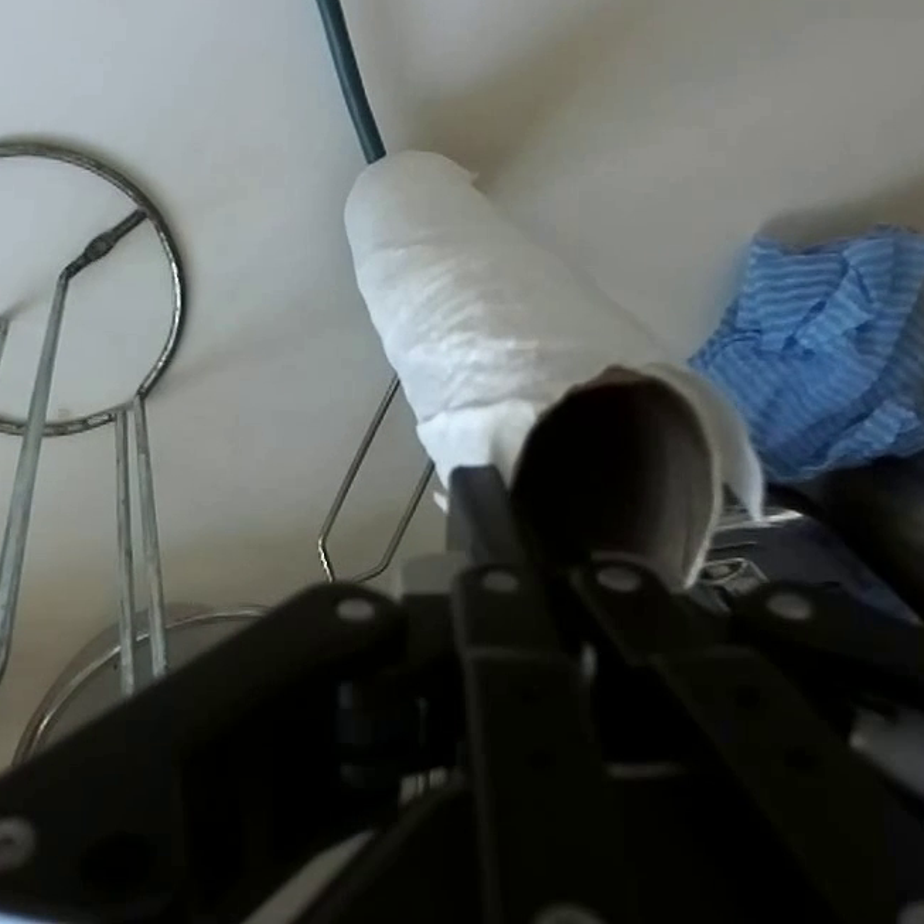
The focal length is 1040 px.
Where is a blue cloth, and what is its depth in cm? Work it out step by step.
Position in the image: (819, 355)
Endpoints: (809, 249), (829, 469)
Span in pixels = √((829 − 809)² + (469 − 249)²) = 221 px
Actual span ≈ 10.2 cm
Depth = focal length × actual span / span in pixels = 1040 × 10.2 / 221 = 48.0 cm
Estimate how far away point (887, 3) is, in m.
0.440
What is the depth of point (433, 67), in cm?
41.9
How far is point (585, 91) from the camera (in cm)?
43.4
